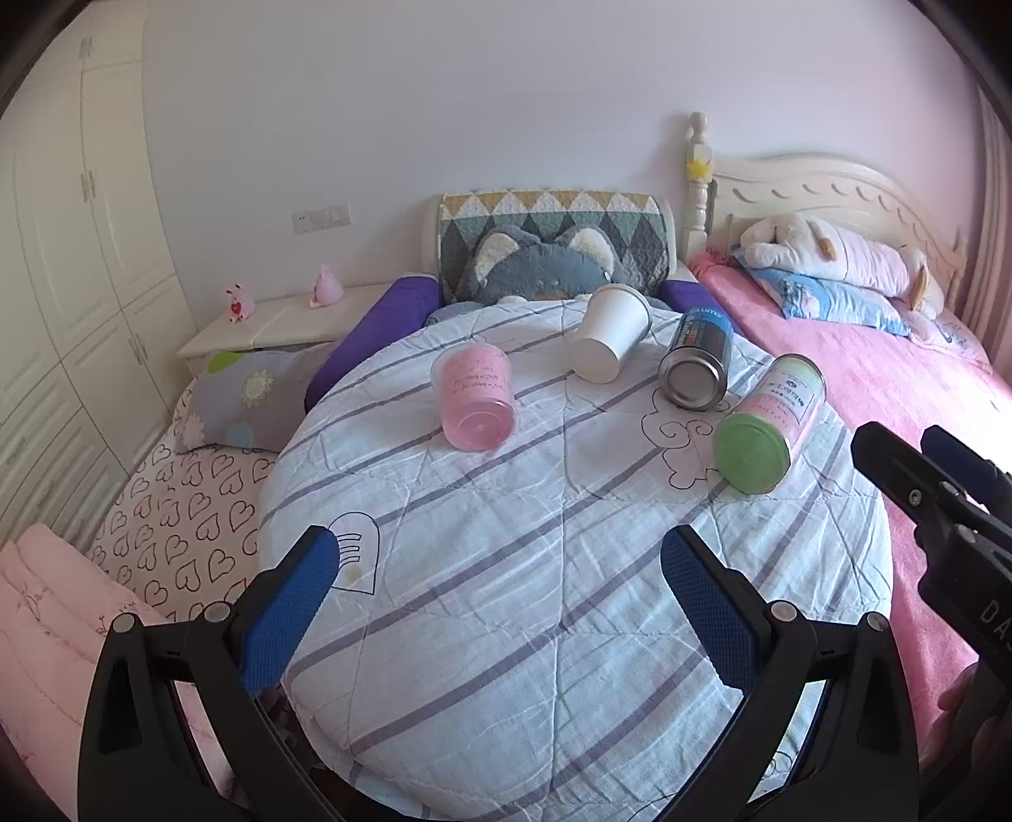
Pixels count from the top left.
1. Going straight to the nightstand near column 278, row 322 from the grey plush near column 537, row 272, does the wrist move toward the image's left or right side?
left
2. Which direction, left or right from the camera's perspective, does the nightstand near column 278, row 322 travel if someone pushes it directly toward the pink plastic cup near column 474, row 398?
right
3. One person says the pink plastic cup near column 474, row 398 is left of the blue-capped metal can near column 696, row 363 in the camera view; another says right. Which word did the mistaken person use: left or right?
right
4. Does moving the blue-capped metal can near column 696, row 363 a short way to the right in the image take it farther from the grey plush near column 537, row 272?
yes
